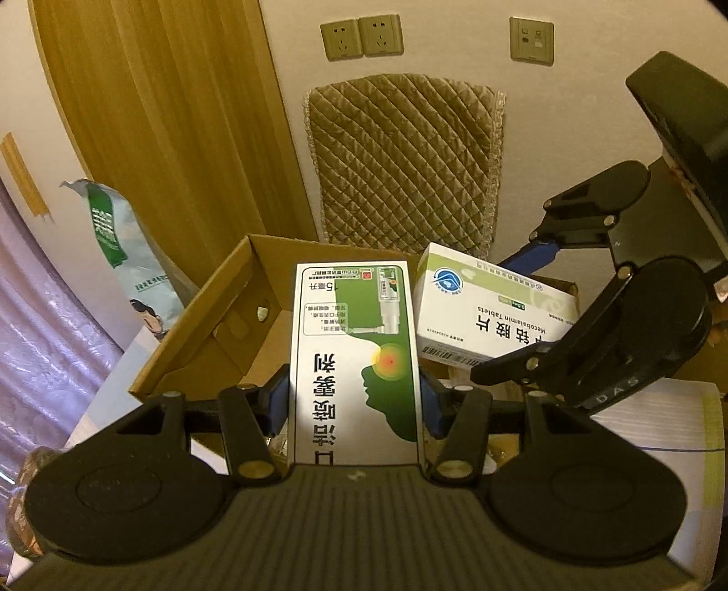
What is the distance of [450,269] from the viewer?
200 millimetres

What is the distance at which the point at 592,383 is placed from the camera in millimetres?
109

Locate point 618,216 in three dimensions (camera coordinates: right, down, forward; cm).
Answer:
(14.2, -4.0, 14.0)

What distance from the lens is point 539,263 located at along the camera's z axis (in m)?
0.201

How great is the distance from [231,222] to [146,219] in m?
0.211

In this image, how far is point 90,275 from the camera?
662mm

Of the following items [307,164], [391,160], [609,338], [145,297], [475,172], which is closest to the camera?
[609,338]

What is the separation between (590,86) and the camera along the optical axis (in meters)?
0.437

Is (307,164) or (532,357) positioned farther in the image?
(307,164)

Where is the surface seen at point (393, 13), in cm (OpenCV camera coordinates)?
(7.2, -53.1, 48.8)

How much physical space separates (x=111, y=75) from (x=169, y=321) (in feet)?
1.224

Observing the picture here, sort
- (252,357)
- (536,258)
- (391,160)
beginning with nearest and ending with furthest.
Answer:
1. (536,258)
2. (252,357)
3. (391,160)

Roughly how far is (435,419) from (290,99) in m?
0.799

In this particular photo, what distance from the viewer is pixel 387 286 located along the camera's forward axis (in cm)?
15.9

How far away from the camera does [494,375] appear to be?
0.168 m

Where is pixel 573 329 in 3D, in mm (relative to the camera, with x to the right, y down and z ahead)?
(100, 18, 132)

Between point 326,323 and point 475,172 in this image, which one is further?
point 475,172

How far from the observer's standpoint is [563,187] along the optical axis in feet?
2.010

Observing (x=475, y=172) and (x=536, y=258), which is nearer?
(x=536, y=258)

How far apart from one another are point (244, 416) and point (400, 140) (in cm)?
65.3

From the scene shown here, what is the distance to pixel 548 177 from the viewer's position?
0.614m

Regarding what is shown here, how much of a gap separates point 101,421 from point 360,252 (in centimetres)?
42.4

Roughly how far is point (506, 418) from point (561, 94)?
2.181 feet
